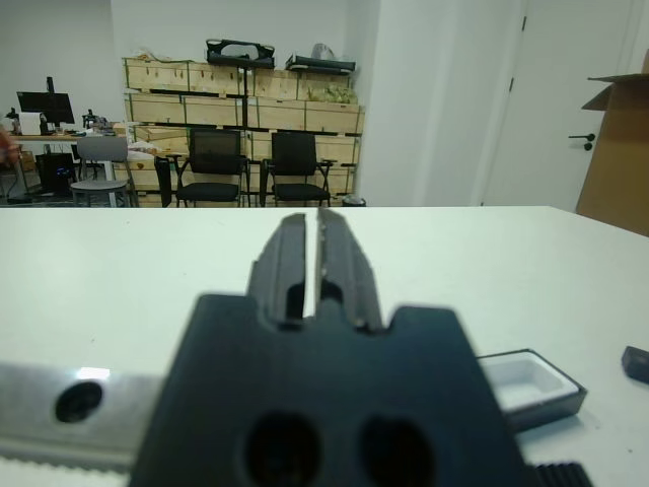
Tell me the distance from the viewpoint to the spot at (147,21). Give it in meters. Tell me briefly.
2.86 metres, roughly.
Estimate the camera's range to the spot at (401,176). Give it in meters. Tell me briefly.
Maybe 2.96 metres.
What is the distance between the camera and the spot at (200,123)? Give it in meters. Tell me briefly.
Somewhere near 2.59 metres.
In this image, is the spot at (222,251) over 0.29 metres away from the camera?
yes
Need depth of the spot at (142,164) from the camera. Give it in meters. Tell me briefly.
Somewhere near 2.34 metres.
Estimate the distance between the camera and the spot at (491,39). Give it in meters. Tell me briefly.
Depth: 2.60 metres.
